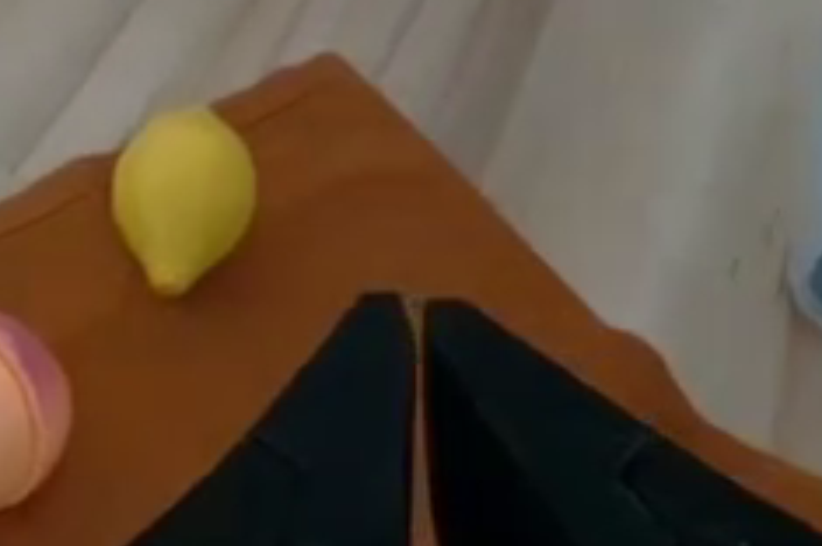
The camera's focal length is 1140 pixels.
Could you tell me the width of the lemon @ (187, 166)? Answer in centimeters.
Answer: It's about 4.7 cm across.
